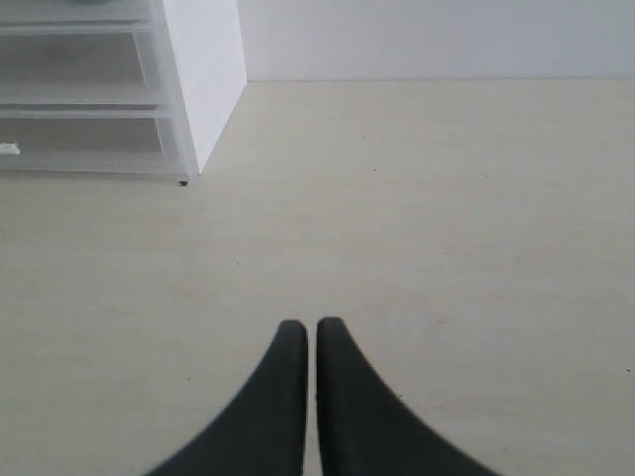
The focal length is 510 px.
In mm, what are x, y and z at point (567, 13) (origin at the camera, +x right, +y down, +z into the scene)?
(281, -253, 572)

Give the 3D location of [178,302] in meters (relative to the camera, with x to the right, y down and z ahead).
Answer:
(-0.098, 0.045, 0.361)

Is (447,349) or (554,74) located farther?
(554,74)

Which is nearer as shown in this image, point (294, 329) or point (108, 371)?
point (294, 329)

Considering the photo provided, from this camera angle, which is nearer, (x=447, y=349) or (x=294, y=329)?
(x=294, y=329)

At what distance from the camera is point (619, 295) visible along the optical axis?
1.149 ft

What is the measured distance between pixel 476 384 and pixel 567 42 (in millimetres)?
470

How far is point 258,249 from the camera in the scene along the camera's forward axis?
401 millimetres

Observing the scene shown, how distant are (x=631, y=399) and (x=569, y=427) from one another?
0.043 metres

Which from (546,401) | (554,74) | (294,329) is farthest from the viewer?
(554,74)

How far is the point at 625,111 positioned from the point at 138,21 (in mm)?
499

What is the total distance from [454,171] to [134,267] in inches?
11.57

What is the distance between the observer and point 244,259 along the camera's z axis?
1.291ft

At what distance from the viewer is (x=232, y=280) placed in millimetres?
376

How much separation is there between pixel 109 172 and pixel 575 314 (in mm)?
413

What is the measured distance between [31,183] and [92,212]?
92 millimetres

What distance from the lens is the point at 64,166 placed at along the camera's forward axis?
1.600 feet

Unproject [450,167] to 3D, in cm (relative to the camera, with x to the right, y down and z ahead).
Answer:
(12.7, -6.7, 48.3)

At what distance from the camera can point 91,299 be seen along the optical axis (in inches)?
14.47

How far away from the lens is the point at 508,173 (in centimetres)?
46.9

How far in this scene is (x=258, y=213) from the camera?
0.438 metres

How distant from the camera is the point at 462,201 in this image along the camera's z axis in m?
0.440

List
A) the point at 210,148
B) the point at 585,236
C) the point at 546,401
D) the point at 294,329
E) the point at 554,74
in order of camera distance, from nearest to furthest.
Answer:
the point at 294,329
the point at 546,401
the point at 585,236
the point at 210,148
the point at 554,74
